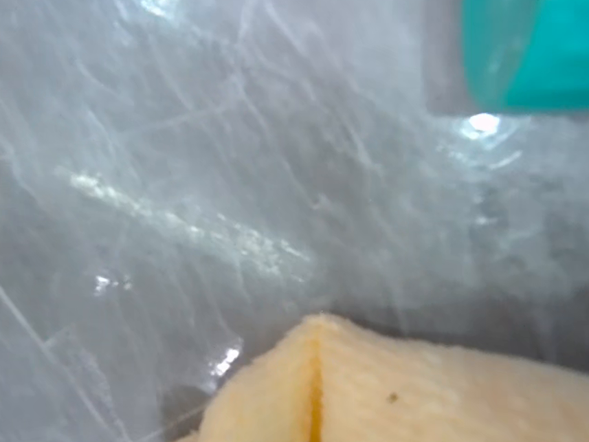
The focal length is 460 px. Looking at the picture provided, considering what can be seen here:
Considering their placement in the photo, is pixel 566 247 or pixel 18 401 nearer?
pixel 566 247

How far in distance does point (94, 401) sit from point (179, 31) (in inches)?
2.82

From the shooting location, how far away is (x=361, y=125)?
79 mm

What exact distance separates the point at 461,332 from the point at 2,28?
97 millimetres

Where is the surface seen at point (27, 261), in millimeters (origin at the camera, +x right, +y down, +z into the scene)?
(-55, 8, 93)

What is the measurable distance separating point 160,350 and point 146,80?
48 mm

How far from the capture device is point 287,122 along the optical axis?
8.0 centimetres

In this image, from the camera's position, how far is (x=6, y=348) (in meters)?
0.097

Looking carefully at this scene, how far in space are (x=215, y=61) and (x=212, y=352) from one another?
1.97 inches

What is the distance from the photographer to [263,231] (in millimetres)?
84

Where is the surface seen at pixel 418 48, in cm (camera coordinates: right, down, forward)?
(1.9, -2.4, 7.6)

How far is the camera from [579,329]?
0.078 m

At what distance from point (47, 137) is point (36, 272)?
2.6cm

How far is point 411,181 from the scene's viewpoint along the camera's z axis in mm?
79

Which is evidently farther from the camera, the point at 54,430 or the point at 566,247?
the point at 54,430

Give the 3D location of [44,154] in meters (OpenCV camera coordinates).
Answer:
(-0.048, -0.012, 0.088)

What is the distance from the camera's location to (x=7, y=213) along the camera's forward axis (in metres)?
0.092

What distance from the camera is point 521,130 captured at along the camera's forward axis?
7.5 cm

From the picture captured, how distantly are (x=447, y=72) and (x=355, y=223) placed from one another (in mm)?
26

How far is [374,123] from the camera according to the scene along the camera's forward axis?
0.257ft
